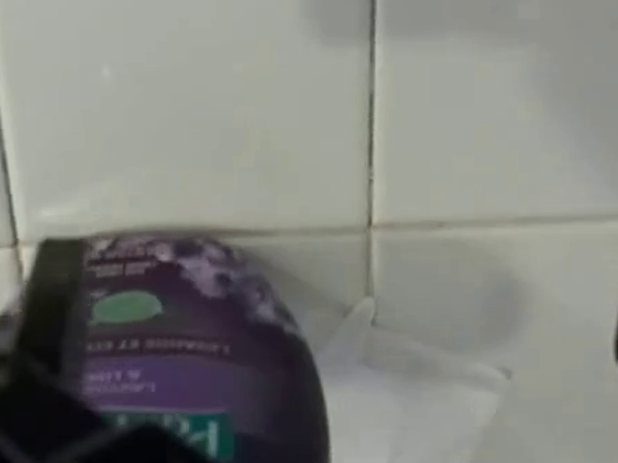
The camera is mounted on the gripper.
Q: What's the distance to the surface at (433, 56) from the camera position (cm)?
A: The surface at (433, 56) sits about 29.5cm away.
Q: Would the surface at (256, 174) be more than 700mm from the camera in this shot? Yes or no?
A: no
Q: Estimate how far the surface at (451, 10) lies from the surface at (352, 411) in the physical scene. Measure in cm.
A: Around 14.0cm.
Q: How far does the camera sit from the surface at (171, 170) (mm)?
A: It's 306mm away.
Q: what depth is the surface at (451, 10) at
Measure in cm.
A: Around 29.0cm.
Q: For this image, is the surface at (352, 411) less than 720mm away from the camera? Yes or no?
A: yes
